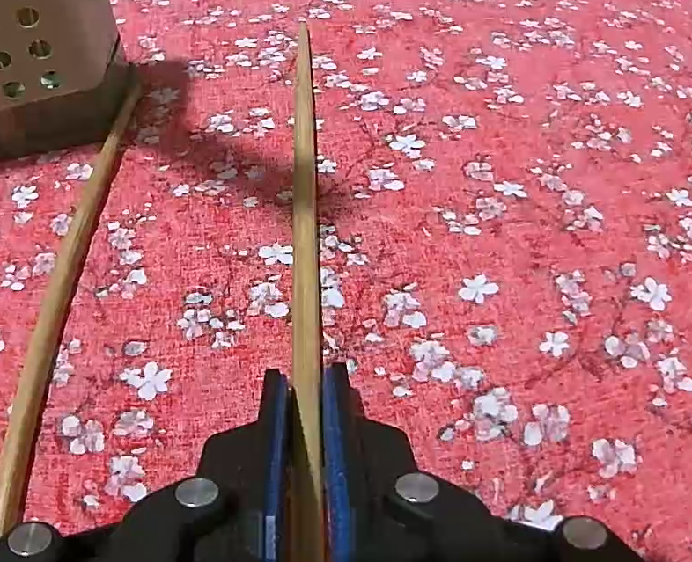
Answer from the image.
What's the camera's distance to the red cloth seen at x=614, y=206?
170 millimetres
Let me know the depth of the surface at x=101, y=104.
192 millimetres
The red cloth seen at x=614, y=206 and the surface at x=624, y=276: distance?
31 millimetres
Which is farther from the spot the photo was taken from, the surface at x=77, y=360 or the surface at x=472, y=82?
the surface at x=472, y=82
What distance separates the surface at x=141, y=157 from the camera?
191 millimetres
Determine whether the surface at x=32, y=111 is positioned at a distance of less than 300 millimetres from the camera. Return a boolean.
true
